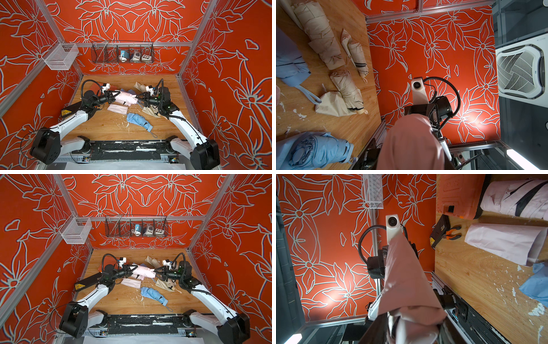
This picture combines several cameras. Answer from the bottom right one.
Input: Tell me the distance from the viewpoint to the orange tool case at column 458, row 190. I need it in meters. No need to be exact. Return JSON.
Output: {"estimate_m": 0.36}
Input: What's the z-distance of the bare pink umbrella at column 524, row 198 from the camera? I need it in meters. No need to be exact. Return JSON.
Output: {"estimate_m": 0.20}
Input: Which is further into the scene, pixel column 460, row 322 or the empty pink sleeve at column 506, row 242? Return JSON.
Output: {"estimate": "pixel column 460, row 322"}
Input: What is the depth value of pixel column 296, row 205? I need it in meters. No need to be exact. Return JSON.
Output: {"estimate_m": 0.60}
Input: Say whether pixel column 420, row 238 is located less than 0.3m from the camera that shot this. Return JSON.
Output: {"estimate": false}
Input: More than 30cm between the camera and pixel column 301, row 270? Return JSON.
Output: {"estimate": true}
